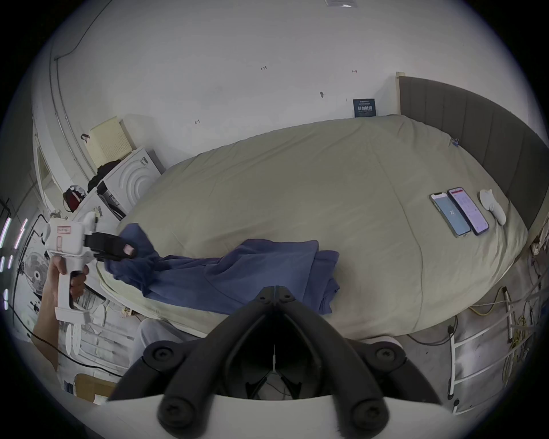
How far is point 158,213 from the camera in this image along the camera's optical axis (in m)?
0.65

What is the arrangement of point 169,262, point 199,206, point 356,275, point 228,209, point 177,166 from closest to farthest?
point 356,275, point 169,262, point 228,209, point 199,206, point 177,166

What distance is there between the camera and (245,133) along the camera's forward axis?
3.793 ft

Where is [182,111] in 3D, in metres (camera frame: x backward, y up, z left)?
(-1.008, 0.899, 0.763)

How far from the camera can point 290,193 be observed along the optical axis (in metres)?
0.45

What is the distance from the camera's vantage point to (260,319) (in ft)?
0.24

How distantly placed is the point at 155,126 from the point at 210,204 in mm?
1327

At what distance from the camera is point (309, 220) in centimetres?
37.1

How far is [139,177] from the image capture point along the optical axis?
106.7 cm

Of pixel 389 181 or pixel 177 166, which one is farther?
pixel 177 166

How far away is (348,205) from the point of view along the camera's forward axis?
36.7 cm

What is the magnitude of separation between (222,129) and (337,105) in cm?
89.9

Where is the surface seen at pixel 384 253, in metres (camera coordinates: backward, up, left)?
(-0.263, -0.066, -0.211)

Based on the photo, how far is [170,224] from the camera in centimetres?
54.5

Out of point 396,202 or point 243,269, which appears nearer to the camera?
point 243,269

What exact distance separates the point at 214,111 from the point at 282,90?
0.54 m

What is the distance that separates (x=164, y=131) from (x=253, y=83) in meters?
0.92

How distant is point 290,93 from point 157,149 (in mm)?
1353

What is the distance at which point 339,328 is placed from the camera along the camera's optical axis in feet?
0.69

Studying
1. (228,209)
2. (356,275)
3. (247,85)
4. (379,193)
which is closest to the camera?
(356,275)

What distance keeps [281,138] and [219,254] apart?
2.377 feet

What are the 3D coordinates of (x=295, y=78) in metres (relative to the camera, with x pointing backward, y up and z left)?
(-0.821, 0.958, -0.142)

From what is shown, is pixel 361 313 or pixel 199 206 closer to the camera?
pixel 361 313
